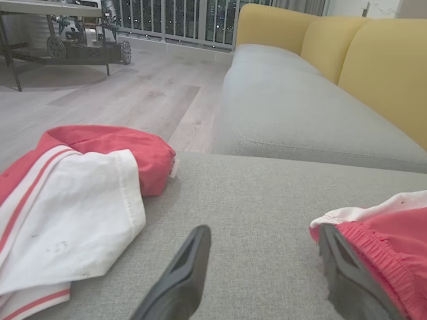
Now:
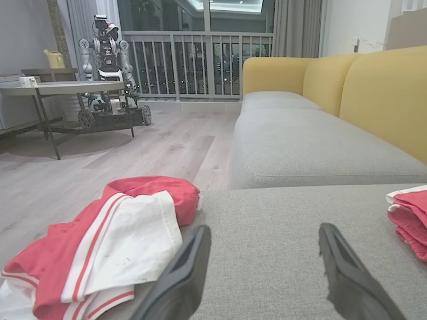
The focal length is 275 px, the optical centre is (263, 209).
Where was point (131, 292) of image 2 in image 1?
[66, 292]
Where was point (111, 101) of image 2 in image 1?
[86, 31]
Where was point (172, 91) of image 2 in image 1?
[157, 30]
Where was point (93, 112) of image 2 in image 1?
[64, 40]
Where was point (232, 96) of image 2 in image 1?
[224, 46]
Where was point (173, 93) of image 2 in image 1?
[159, 32]
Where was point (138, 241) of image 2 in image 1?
[83, 217]
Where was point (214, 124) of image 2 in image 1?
[201, 73]
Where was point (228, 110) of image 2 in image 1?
[218, 61]
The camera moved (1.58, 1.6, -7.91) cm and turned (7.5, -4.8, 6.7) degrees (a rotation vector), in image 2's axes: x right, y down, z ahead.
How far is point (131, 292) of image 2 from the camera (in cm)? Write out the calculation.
Match in image 1: (66, 292)
Lens distortion: too large to triangulate
Depth by eye ~ 27.2 cm
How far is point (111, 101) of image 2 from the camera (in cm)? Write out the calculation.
Match in image 1: (86, 31)
Lens distortion: too large to triangulate
Depth by eye ~ 277.8 cm
